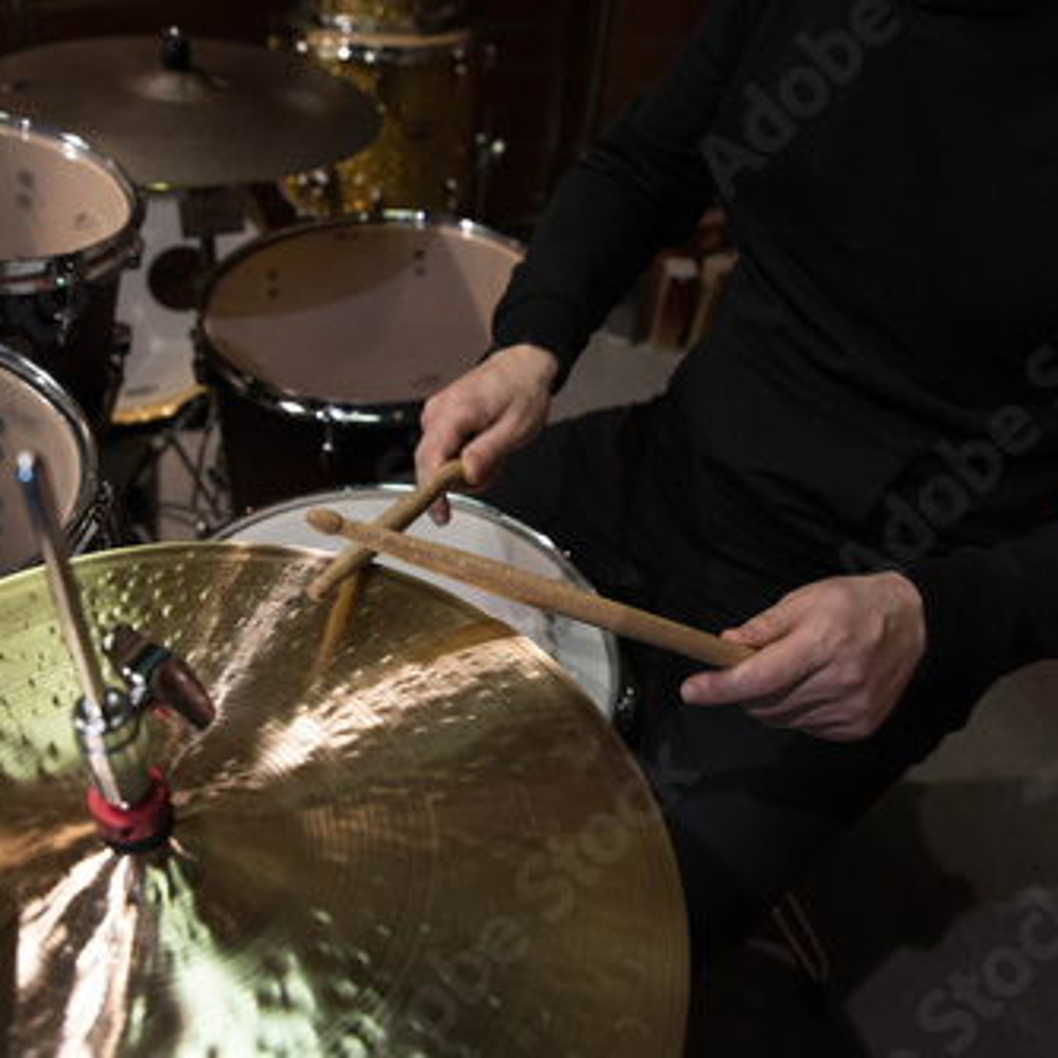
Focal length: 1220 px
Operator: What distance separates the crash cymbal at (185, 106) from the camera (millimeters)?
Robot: 1308 millimeters
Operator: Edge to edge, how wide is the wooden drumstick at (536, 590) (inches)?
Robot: 0.6 inches
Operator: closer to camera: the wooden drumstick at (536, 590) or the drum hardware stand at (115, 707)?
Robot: the drum hardware stand
